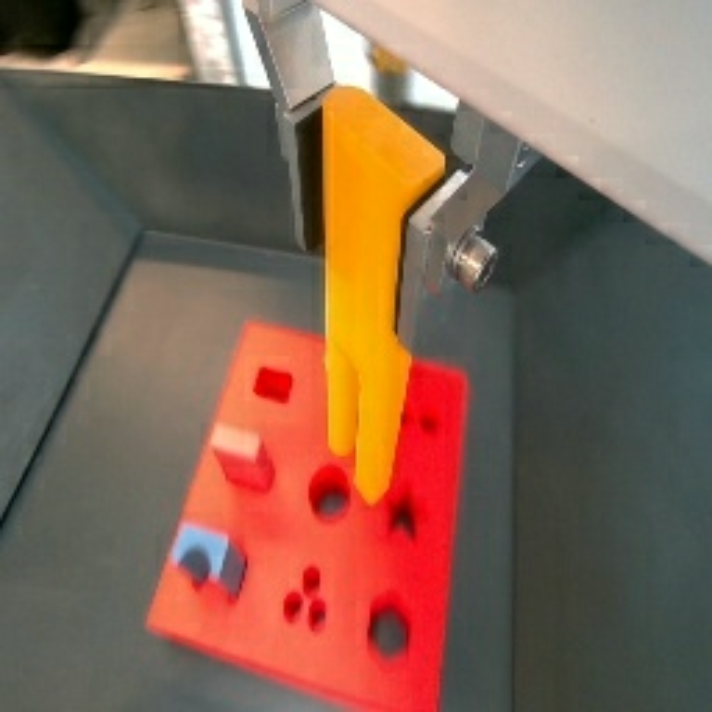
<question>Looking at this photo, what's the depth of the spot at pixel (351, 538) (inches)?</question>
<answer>14.3 inches</answer>
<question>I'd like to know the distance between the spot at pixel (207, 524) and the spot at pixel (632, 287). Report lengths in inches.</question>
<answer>16.3 inches</answer>
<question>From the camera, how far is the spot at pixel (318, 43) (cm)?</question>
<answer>11.9 centimeters</answer>
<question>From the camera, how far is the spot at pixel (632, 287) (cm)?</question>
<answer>39.5 centimeters</answer>
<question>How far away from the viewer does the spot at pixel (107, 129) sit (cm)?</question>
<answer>51.1 centimeters</answer>
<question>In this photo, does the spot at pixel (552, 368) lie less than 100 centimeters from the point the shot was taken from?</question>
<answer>Yes</answer>
